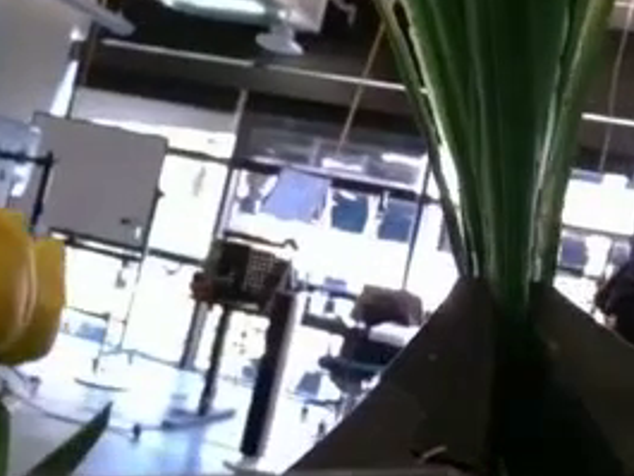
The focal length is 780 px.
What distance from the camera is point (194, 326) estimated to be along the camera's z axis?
475.0 cm

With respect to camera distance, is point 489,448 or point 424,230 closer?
point 489,448

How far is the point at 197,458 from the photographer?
391.8 cm

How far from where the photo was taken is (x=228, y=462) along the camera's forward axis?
3.902m

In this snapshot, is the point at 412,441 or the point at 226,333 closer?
the point at 412,441

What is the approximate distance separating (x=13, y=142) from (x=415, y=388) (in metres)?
4.195

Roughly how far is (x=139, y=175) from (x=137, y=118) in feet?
1.872

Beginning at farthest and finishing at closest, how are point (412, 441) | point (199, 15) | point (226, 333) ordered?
point (199, 15) → point (226, 333) → point (412, 441)

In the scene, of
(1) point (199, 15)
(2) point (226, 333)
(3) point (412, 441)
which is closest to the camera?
(3) point (412, 441)

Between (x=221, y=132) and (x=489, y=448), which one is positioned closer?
(x=489, y=448)

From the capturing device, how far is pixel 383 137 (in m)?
4.662

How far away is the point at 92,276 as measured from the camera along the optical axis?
4959 millimetres

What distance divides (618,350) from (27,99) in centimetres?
540.5

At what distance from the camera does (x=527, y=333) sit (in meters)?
0.088

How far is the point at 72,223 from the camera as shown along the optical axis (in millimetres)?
4885

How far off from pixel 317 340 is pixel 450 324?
4.049 m

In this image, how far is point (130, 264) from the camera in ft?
16.114

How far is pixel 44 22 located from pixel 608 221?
3.737m

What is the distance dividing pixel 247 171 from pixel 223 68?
29.18 inches

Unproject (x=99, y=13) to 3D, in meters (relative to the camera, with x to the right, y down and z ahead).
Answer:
(-1.376, -1.453, 5.150)

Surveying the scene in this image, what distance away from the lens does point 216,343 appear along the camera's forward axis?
4.389m

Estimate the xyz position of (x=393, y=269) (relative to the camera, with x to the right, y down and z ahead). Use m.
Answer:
(0.455, 0.176, 4.492)

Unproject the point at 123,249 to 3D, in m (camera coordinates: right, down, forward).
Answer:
(-1.138, 0.062, 4.903)
